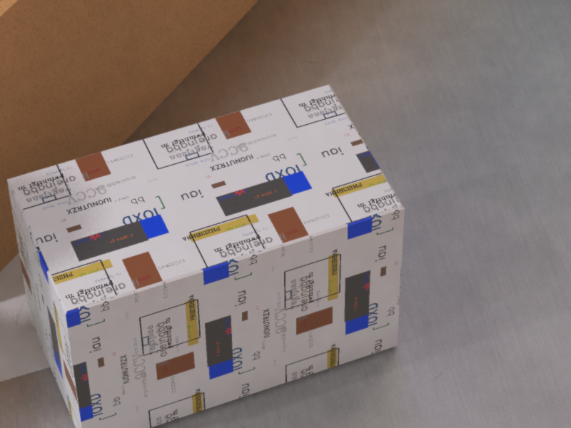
Is the box at (210, 261) at less than 1.7 meters from the camera?
[1] No
[2] Yes
2
Is the point at (68, 148) less than 2 meters out from the lens?
[1] No
[2] Yes
2
How far off is the point at (120, 140) from whoever took this picture?
[1] 0.366 meters
[2] 0.840 meters
[3] 0.555 meters
2
What's the depth to the point at (564, 323)?
[1] 0.401 meters
[2] 0.777 meters
2
For the point at (439, 185) and the point at (255, 248), whose distance to the camera is larger?
[1] the point at (439, 185)
[2] the point at (255, 248)
1
